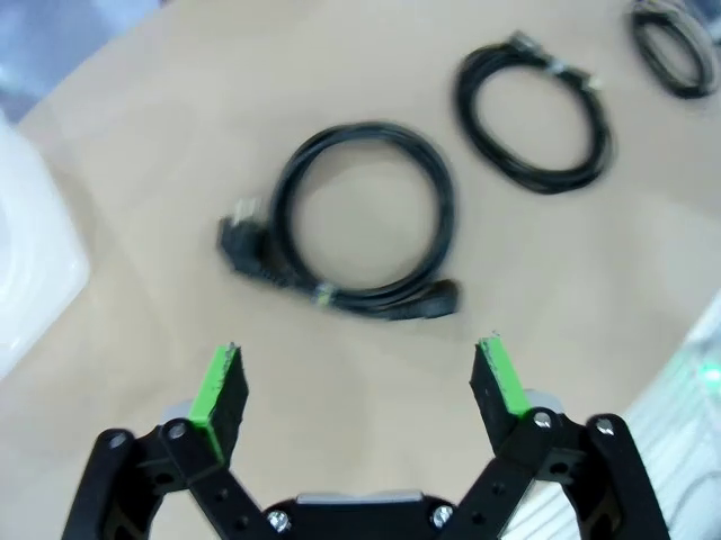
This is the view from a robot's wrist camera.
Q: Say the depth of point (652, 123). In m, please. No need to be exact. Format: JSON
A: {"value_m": 0.34}
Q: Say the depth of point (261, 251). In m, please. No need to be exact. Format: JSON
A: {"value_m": 0.30}
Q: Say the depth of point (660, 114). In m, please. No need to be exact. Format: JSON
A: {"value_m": 0.34}
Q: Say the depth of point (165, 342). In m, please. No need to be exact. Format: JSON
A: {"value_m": 0.30}
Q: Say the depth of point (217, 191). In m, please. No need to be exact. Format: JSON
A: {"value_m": 0.31}
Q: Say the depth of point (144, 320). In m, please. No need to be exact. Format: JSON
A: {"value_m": 0.30}
